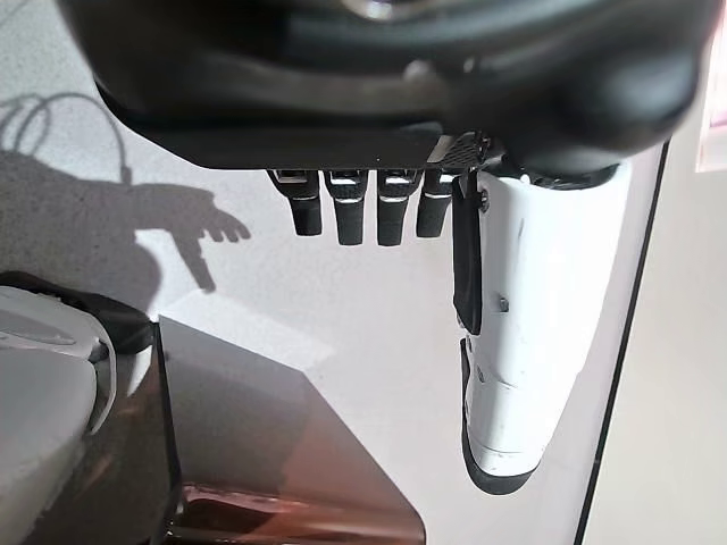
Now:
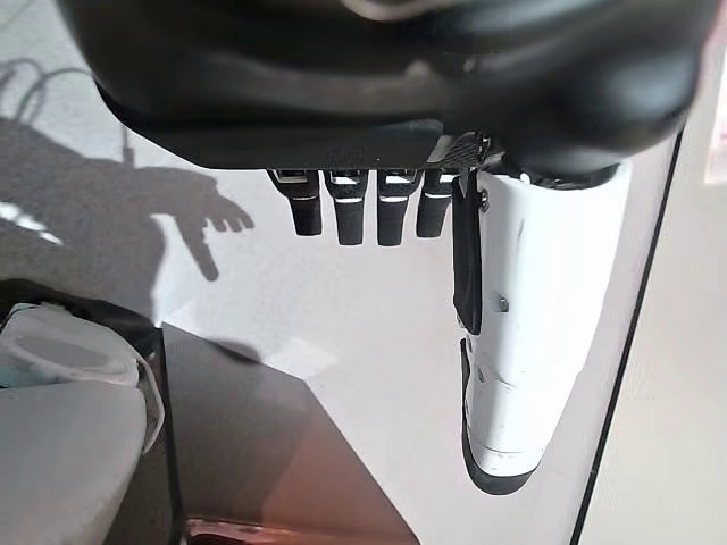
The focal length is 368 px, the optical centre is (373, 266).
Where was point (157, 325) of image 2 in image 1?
[153, 318]
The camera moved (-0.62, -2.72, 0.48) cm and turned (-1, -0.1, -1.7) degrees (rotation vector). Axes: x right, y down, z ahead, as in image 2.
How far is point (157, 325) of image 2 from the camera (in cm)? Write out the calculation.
In image 1: (153, 318)
Lens distortion: small
With the camera's turn undone = (153, 318) rotated by (1, 0.1, 1.7) degrees = (153, 305)
Shift in y = 305 - 325 = -20 px
Pixels from centre = 305 - 266 = 39 px
Depth = (focal length * move down - pixels from centre * move ahead) / shift = (368 * (-2.72) - 39 * 0.48) / (-20) = (-1000.96 - 18.72) / (-20) = -1019.68 / (-20) = 51.0 cm
